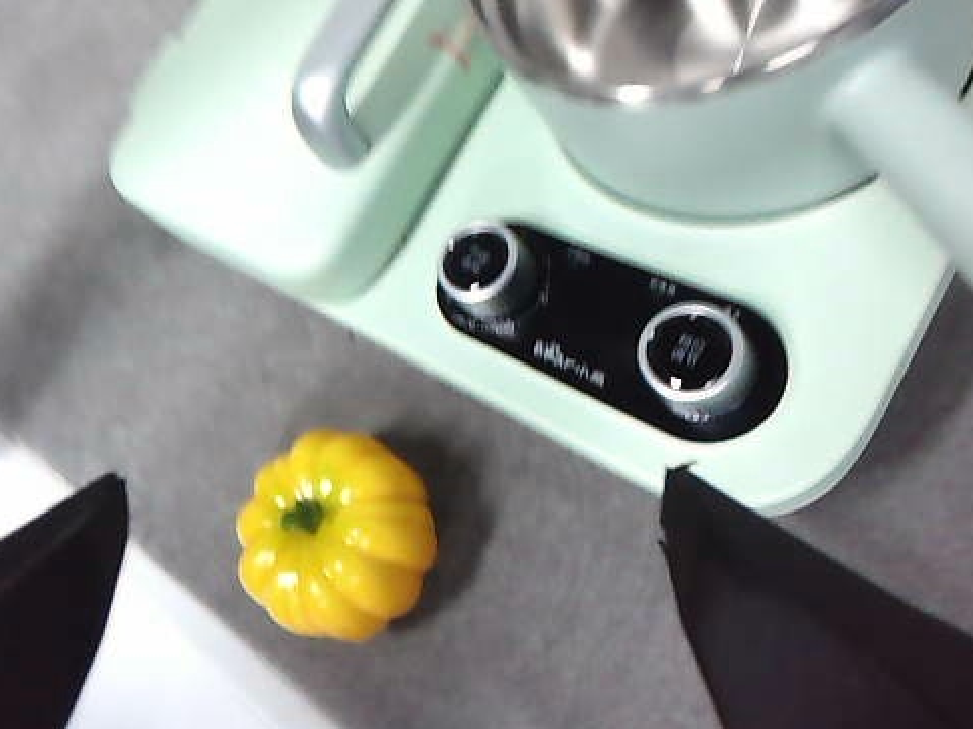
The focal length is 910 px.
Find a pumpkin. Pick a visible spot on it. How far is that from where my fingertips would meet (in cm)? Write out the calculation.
Where the fingertips would meet: at (397, 501), depth ~ 12.3 cm
Pumpkin: at (337, 534), depth ~ 35.0 cm
Ahead = object depth - fingertip depth = 35.0 - 12.3 = 22.7 cm
Right of the fingertips ~ -2.1 cm
Down from the fingertips ~ 6.7 cm
Distance = sqrt(ahead**2 + right**2 + down**2) = sqrt(22.7**2 + (-2.1)**2 + 6.7**2) = 23.8 cm
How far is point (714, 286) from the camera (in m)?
0.311
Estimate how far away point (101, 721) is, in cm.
43.2
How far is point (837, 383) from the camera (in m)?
0.281
